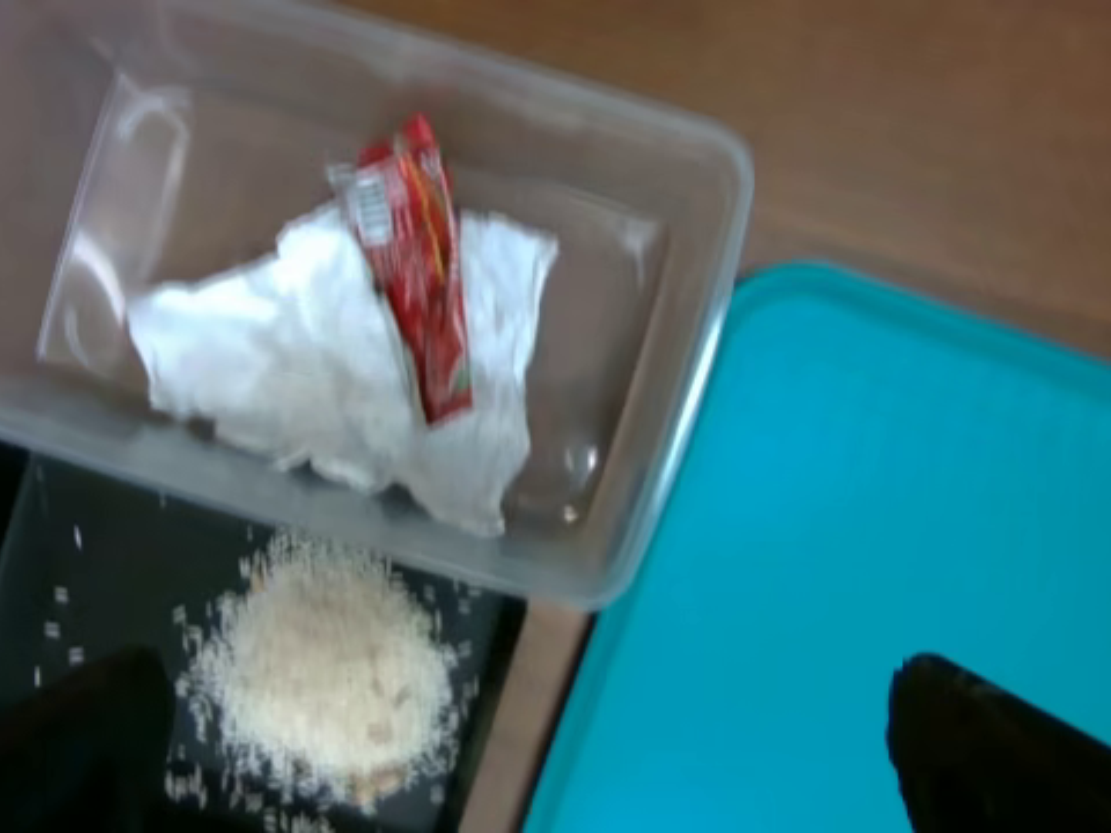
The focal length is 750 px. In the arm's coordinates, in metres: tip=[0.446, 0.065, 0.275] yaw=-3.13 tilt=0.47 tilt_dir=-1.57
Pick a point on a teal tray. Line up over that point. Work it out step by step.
Teal tray: pixel (957, 496)
Going straight down, the gripper lands at: (527, 492)
Error right in the image ≈ 0.212 m
Error up in the image ≈ 0.002 m
Image right, in the arm's axes = (cos(yaw), sin(yaw)) = (cos(-3.13), sin(-3.13)) = (-1.000, -0.012)
Image up, in the arm's axes = (-sin(yaw), cos(yaw)) = (0.012, -1.000)
Move = error right · image right + error up · image up = 0.212 · (-1.000, -0.012) + 0.002 · (0.012, -1.000) = (-0.212, -0.005) m
New position = tip + move = (0.446, 0.065) + (-0.212, -0.005) = (0.234, 0.060) m
Distance to move = √((-0.212)² + (-0.005)²) = 0.212 m
Lined up before the move (within 0.02 m)? 0.212 ≥ 0.02, so no
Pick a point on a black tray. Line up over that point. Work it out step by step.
Black tray: pixel (149, 558)
Going straight down, the gripper lands at: (527, 492)
Error right in the image ≈ -0.189 m
Error up in the image ≈ -0.036 m
Image right, in the arm's axes = (cos(yaw), sin(yaw)) = (cos(-3.13), sin(-3.13)) = (-1.000, -0.012)
Image up, in the arm's axes = (-sin(yaw), cos(yaw)) = (0.012, -1.000)
Move = error right · image right + error up · image up = -0.189 · (-1.000, -0.012) + (-0.036) · (0.012, -1.000) = (0.189, 0.038) m
New position = tip + move = (0.446, 0.065) + (0.189, 0.038) = (0.635, 0.103) m
Distance to move = √(0.189² + 0.038²) = 0.193 m
Lined up before the move (within 0.02 m)? 0.193 ≥ 0.02, so no
